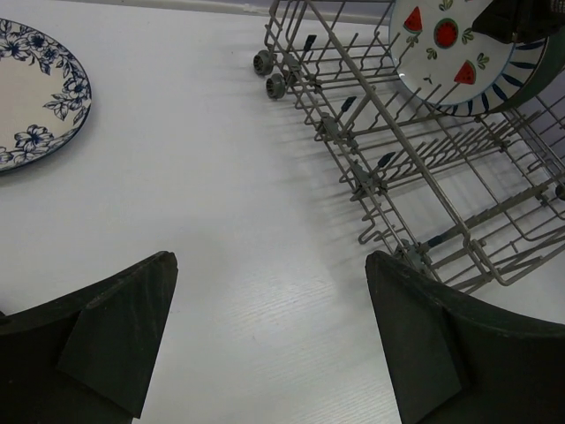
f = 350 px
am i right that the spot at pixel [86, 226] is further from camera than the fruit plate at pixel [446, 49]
No.
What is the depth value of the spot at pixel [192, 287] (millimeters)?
361 mm.
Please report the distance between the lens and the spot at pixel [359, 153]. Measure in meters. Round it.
0.48 m.
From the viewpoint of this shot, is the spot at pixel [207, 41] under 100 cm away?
Yes.
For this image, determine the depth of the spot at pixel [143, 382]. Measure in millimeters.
115 mm.
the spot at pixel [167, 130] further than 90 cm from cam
No.
